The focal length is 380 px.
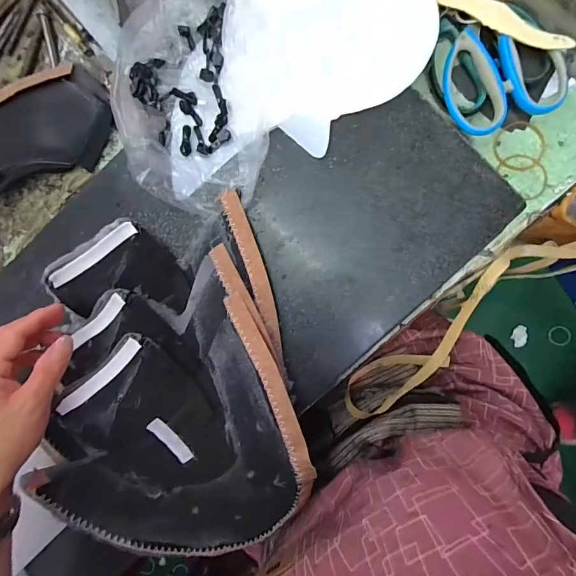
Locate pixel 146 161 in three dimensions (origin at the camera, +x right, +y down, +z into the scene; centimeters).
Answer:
(-12.7, -11.3, 34.0)

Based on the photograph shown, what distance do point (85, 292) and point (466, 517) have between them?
331mm

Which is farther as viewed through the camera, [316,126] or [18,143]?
[18,143]

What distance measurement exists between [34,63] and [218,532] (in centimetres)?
51.9

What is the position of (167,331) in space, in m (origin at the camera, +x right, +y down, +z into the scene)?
(-0.111, 0.040, 0.350)

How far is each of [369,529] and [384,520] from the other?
0.011 m

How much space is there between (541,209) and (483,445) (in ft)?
0.758

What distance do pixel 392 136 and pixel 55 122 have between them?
33.6 centimetres

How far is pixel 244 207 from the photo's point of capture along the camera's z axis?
357 millimetres

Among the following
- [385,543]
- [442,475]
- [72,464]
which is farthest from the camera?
[72,464]

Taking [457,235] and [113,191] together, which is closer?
[457,235]

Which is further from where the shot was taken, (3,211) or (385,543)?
(3,211)

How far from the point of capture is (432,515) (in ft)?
0.746

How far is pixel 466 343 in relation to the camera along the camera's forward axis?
0.435 meters

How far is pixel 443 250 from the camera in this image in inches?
13.57

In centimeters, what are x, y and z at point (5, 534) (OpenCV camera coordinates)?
(-21.2, 18.4, 28.5)

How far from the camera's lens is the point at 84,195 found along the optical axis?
38.4 cm

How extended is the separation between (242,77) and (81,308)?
24.5cm

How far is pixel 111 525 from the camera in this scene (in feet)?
1.122

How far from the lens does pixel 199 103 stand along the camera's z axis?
349 mm

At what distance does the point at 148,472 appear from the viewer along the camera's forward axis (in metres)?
0.341

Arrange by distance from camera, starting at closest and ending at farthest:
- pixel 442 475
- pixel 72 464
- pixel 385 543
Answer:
pixel 385 543, pixel 442 475, pixel 72 464

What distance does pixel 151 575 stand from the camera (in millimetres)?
454
